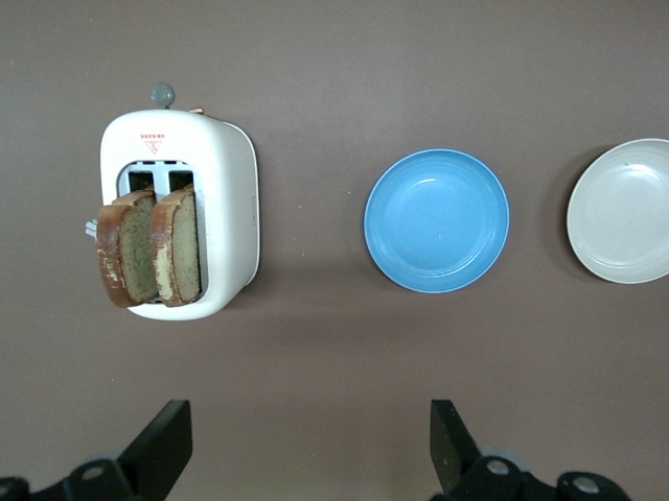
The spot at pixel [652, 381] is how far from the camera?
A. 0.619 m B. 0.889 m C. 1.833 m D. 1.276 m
A
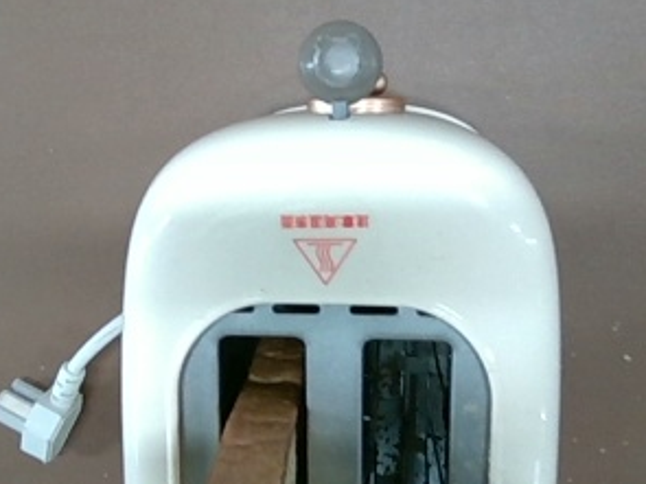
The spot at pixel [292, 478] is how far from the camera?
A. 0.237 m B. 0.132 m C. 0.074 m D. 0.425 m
A
